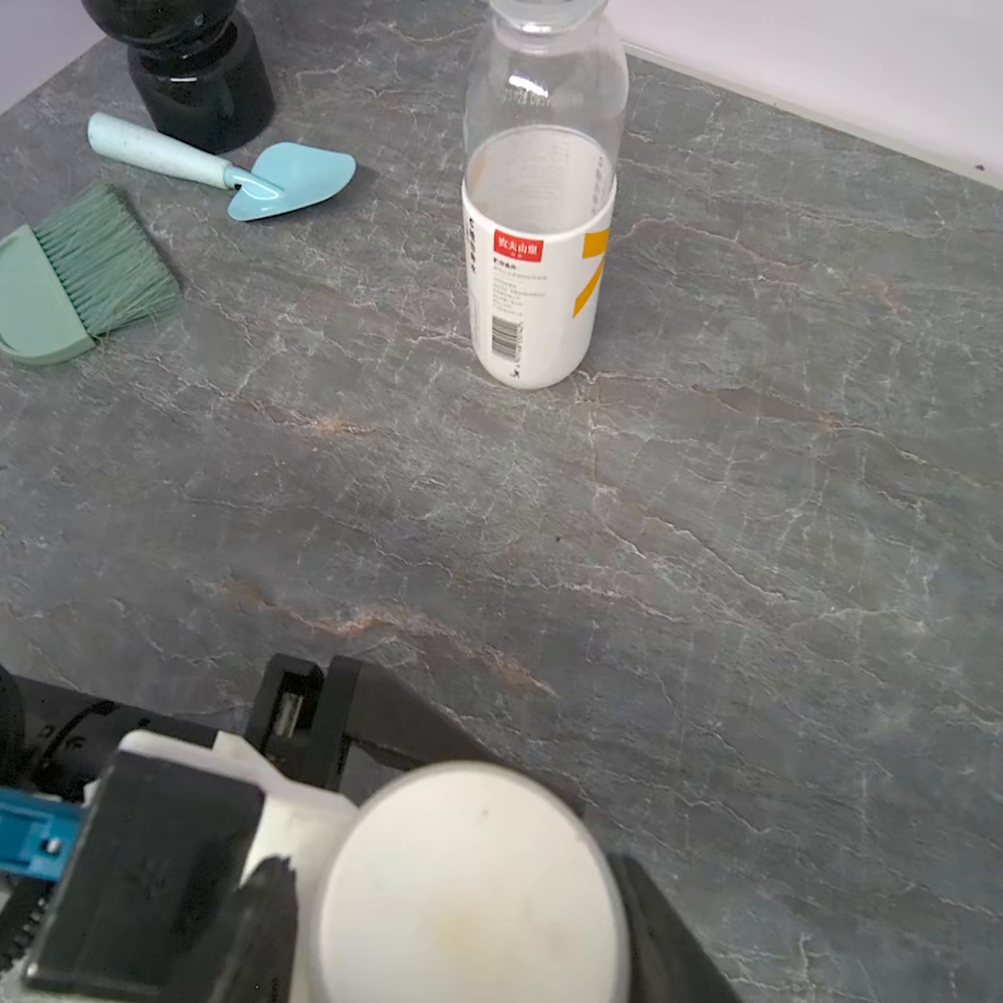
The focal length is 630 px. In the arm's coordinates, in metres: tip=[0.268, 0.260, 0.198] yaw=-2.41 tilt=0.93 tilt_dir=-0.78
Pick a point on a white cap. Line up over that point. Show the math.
White cap: at (469, 931)
Where the gripper would land: (444, 899)
Gap right in the image ≈ 0.004 m
Gap up in the image ≈ -0.003 m
Image right, in the arm's axes = (cos(yaw), sin(yaw)) = (cos(-2.41), sin(-2.41)) = (-0.744, -0.668)
Image up, in the arm's axes = (-sin(yaw), cos(yaw)) = (0.668, -0.744)
Move = gap right * image right + gap up * image up = 0.004 * (-0.744, -0.668) + (-0.003) * (0.668, -0.744) = (-0.005, 0.000) m
New position = tip + move = (0.268, 0.260) + (-0.005, 0.000) = (0.263, 0.260) m
Distance to move = sqrt((-0.005)^2 + 0.000^2) = 0.005 m
Lined up already (within 0.02 m)? 0.005 < 0.02, so yes
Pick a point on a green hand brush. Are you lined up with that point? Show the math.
Green hand brush: at (73, 276)
Where the gripper would land: (444, 899)
Gap right in the image ≈ -0.257 m
Gap up in the image ≈ 0.329 m
Image right, in the arm's axes = (cos(yaw), sin(yaw)) = (cos(-2.41), sin(-2.41)) = (-0.744, -0.668)
Image up, in the arm's axes = (-sin(yaw), cos(yaw)) = (0.668, -0.744)
Move = gap right * image right + gap up * image up = -0.257 * (-0.744, -0.668) + 0.329 * (0.668, -0.744) = (0.411, -0.073) m
New position = tip + move = (0.268, 0.260) + (0.411, -0.073) = (0.679, 0.187) m
Distance to move = sqrt(0.411^2 + (-0.073)^2) = 0.417 m
Lined up (within 0.02 m)? 0.417 >= 0.02, so no
